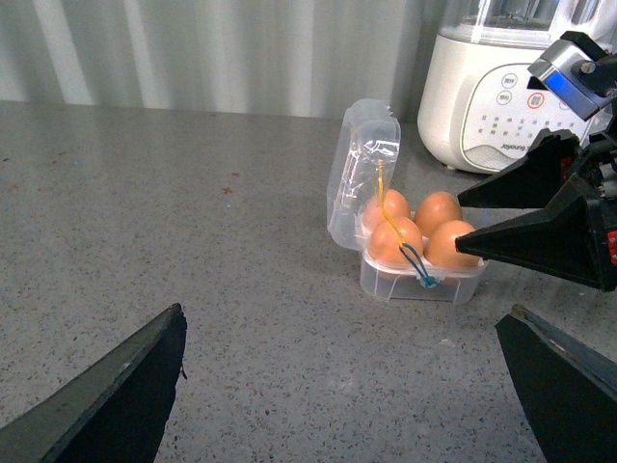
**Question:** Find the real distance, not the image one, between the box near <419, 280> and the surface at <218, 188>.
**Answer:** about 10.9 in

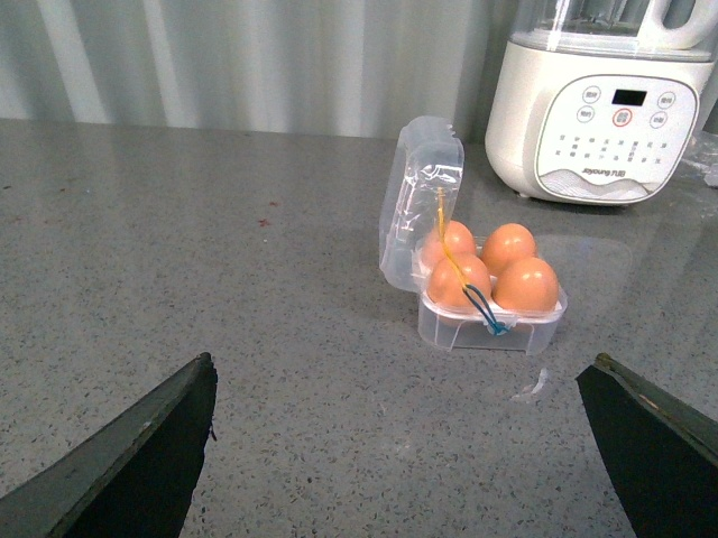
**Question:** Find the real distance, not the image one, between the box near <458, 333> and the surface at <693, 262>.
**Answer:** about 12.1 in

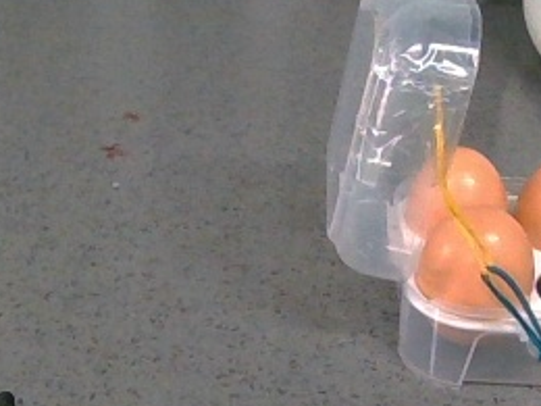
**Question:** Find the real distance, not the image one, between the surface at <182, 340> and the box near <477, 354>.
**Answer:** about 4.4 in

